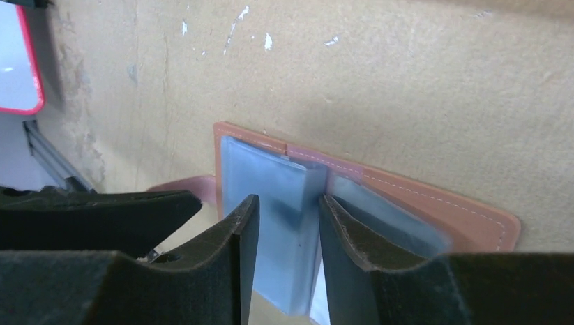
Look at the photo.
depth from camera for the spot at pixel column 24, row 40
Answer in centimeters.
Maybe 32.7 cm.
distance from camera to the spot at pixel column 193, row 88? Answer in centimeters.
Depth: 20.1 cm.
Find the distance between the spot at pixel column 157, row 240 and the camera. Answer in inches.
Looks like 6.5 in.
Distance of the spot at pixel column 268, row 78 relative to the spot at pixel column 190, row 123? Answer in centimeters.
It comes to 8.2 cm.
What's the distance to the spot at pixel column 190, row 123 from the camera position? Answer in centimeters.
Approximately 21.3 cm.
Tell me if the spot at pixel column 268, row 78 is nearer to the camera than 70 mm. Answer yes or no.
no
